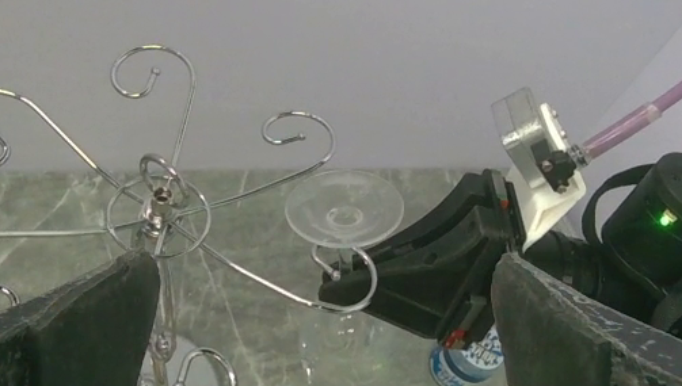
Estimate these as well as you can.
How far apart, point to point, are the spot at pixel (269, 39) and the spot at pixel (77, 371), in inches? 22.3 inches
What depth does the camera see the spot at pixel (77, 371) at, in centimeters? 10.6 centimeters
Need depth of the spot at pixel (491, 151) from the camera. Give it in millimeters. 901 millimeters
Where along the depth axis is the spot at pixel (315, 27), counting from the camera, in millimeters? 636 millimeters
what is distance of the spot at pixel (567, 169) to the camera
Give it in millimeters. 289 millimeters
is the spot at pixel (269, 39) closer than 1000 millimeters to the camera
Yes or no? Yes
